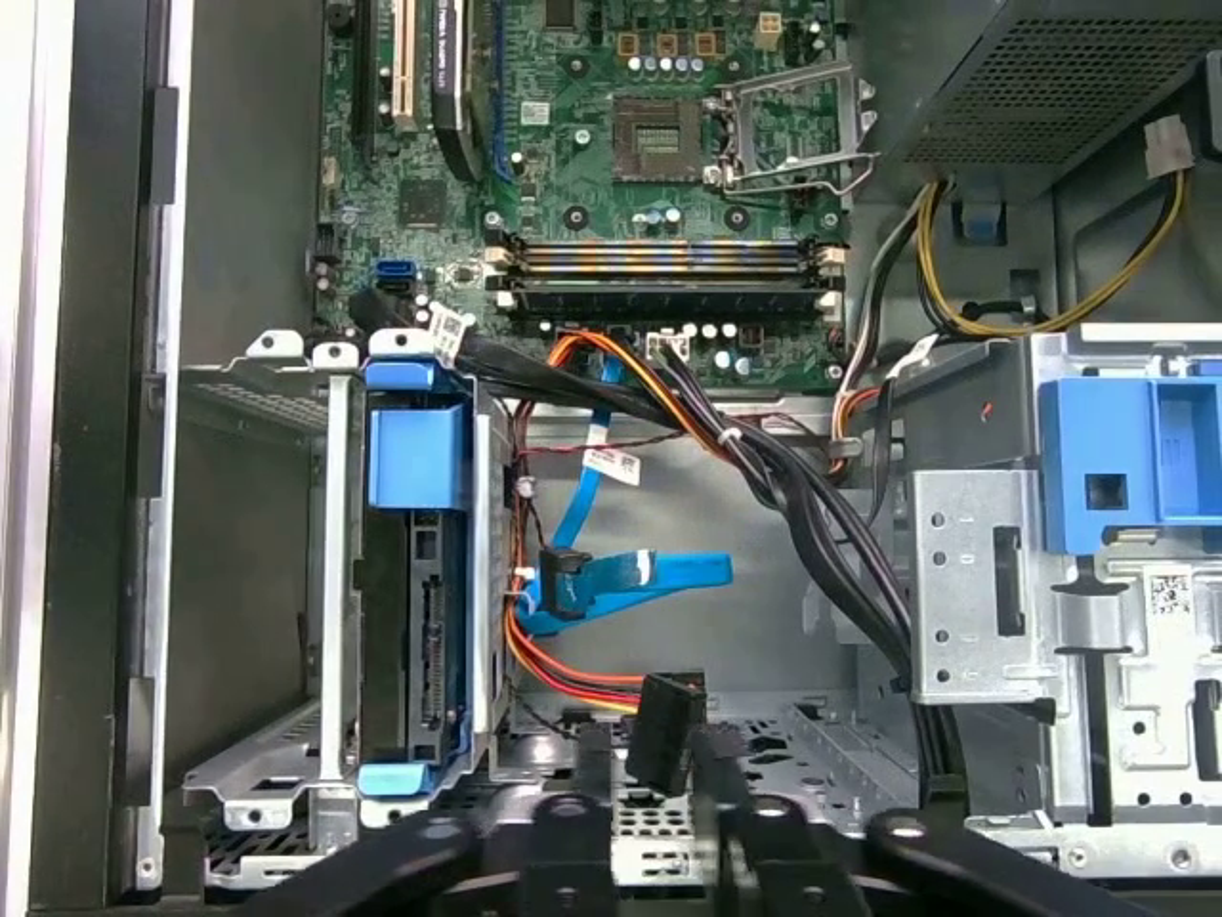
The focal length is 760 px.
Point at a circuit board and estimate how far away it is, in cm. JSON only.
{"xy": [587, 75], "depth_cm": 35.8}
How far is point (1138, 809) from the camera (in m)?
0.195
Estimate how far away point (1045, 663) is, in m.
0.196
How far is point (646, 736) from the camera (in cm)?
17.9
